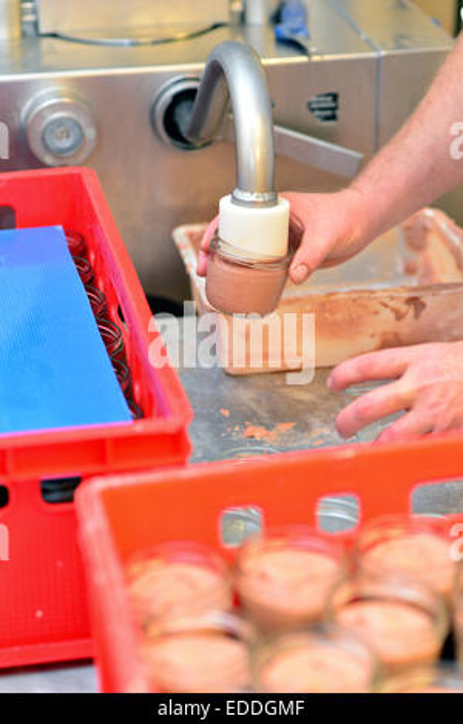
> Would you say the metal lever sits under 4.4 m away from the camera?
Yes.
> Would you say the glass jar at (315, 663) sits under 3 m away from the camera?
Yes.
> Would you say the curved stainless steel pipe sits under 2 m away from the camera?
Yes.
